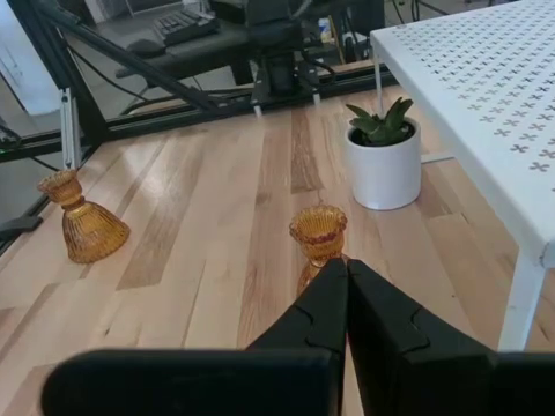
pixel of the plant pot = x=387, y=163
